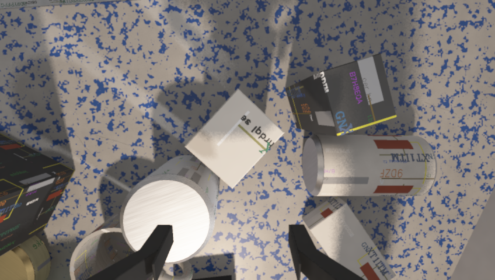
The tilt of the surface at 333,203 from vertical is 0°.
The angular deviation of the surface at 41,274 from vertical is 0°.
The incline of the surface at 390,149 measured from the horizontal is 39°.
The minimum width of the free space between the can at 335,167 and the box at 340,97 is 0.8 cm.
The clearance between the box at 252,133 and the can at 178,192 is 1.9 cm.
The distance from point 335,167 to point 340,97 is 8.9 cm.
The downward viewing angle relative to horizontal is 84°.
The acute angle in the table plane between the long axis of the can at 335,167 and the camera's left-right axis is 1°.
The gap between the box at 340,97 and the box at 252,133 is 3.6 cm.
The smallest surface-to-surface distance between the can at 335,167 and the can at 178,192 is 9.7 cm.
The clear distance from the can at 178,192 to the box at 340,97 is 10.8 cm.
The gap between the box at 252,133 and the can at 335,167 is 4.8 cm.
